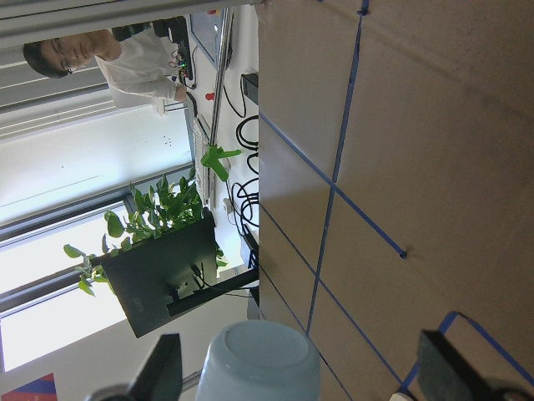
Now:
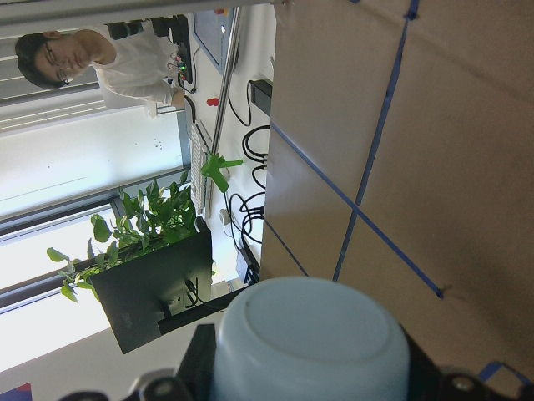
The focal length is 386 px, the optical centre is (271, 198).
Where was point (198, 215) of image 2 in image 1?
[204, 206]
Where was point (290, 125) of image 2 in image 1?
[276, 113]
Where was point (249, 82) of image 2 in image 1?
[242, 76]
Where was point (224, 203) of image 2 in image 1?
[226, 192]
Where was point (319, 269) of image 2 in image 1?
[308, 245]
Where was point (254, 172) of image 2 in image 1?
[249, 160]
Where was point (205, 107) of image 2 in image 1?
[205, 101]
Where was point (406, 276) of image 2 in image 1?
[378, 244]
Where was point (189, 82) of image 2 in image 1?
[190, 78]
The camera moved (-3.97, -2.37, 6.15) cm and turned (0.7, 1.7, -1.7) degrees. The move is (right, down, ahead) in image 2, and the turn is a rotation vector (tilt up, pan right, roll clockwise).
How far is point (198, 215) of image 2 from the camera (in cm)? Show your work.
In image 1: (204, 206)
Lens distortion: small
With the camera's turn undone = (204, 206) rotated by (-0.7, -1.7, 1.7) degrees = (192, 209)
Parallax in x = 192 - 198 = -6 px, too small to triangulate
Depth ≈ 161.4 cm
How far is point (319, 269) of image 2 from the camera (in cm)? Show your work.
In image 1: (308, 245)
Lens distortion: small
With the camera's turn undone = (308, 245) rotated by (-0.7, -1.7, 1.7) degrees = (295, 251)
Parallax in x = 295 - 319 = -24 px
Pixels from centre = 295 - 271 = 24 px
Depth = (focal length × move right - pixels from centre × move ahead) / parallax = (386 × (-3.97) - 24 × 6.15) / (-24) = (-1532.42 - 147.6) / (-24) = -1680.02 / (-24) = 70.0 cm
